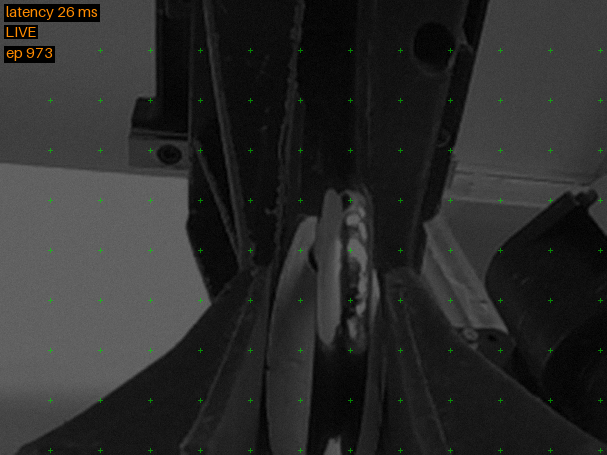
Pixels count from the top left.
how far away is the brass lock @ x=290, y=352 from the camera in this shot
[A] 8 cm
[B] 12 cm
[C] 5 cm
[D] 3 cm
[B] 12 cm
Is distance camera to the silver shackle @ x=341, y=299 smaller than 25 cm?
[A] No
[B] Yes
[B] Yes
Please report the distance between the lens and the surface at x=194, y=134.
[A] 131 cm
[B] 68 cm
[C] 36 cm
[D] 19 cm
[D] 19 cm
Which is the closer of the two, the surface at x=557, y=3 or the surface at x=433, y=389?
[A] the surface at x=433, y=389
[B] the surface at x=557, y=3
[A] the surface at x=433, y=389
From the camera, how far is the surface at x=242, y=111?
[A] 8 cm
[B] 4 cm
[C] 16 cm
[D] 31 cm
[C] 16 cm
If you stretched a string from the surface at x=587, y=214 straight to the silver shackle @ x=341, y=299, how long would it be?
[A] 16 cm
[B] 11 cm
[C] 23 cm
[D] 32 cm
[D] 32 cm
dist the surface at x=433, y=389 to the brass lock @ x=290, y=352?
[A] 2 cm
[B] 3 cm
[B] 3 cm
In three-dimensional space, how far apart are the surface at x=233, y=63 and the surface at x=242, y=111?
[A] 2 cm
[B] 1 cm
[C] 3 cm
[B] 1 cm
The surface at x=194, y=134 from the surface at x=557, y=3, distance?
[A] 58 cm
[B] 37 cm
[A] 58 cm
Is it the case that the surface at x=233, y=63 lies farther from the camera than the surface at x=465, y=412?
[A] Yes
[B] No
[A] Yes
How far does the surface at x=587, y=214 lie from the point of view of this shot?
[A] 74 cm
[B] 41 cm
[B] 41 cm
